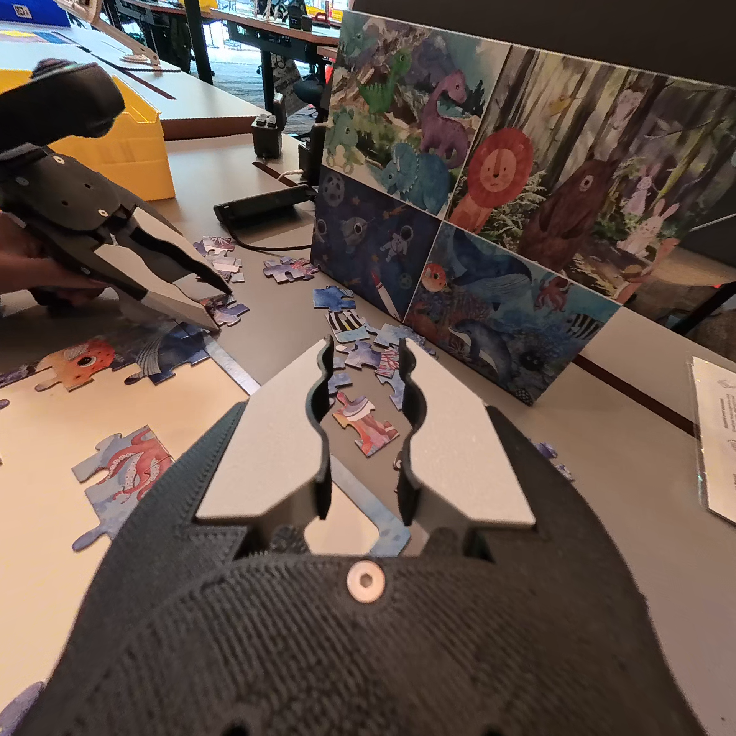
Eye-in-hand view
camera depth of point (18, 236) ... 0.22 metres
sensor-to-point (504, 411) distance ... 0.28 metres
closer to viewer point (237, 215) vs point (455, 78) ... point (455, 78)
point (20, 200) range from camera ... 0.20 metres
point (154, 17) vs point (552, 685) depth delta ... 2.90 metres
